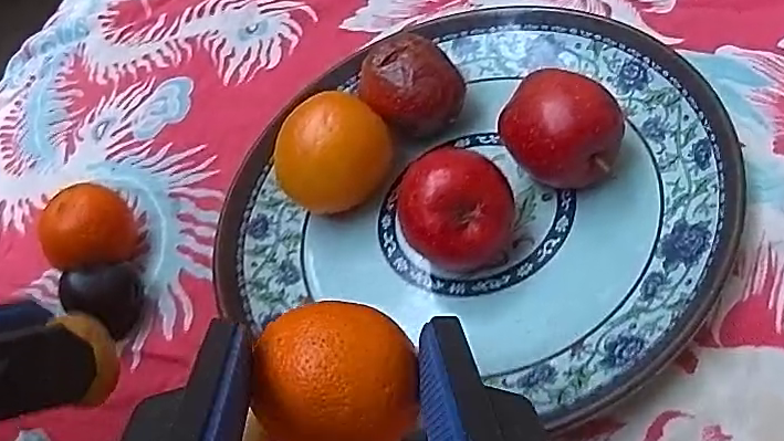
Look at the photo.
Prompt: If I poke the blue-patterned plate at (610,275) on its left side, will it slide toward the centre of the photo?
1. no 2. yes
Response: 1

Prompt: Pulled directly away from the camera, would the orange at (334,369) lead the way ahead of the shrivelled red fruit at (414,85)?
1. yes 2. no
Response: 2

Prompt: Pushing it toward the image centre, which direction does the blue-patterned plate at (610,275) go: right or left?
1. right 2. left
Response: 2

